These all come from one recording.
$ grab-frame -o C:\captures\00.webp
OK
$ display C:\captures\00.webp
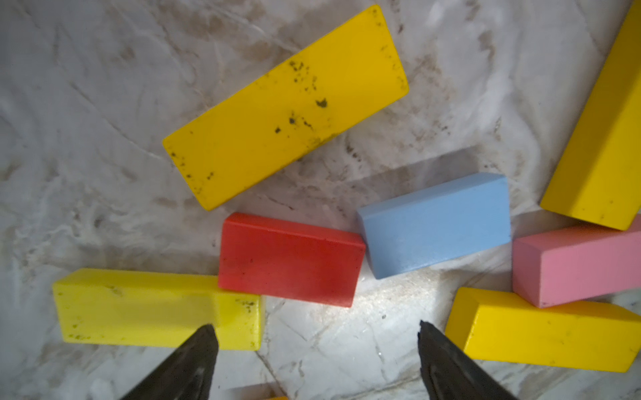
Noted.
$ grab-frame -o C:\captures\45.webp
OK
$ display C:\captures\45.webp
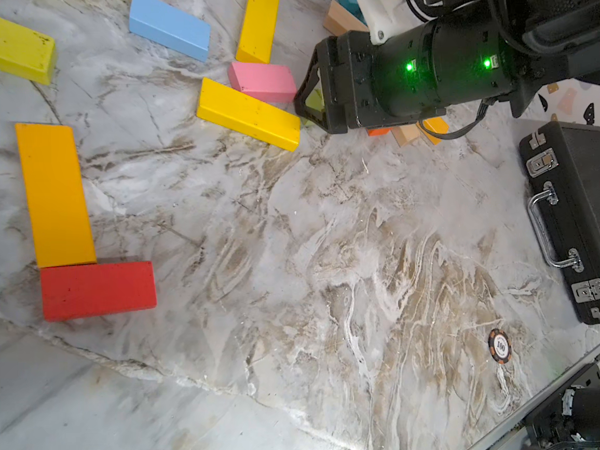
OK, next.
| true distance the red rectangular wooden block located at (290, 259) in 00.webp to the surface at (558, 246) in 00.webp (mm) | 121 |
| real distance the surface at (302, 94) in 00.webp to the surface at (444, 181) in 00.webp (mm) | 76 |
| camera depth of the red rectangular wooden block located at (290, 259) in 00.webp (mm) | 98 |
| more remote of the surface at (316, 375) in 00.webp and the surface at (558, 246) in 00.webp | surface at (316, 375) in 00.webp |
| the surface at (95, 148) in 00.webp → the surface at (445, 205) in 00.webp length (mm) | 153 |
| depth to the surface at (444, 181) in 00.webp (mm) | 107 |
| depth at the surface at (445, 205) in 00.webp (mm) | 93 |
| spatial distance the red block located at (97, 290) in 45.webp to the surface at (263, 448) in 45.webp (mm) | 156 |
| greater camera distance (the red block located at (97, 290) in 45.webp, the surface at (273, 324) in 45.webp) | surface at (273, 324) in 45.webp |
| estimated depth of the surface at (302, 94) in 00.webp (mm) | 83 |
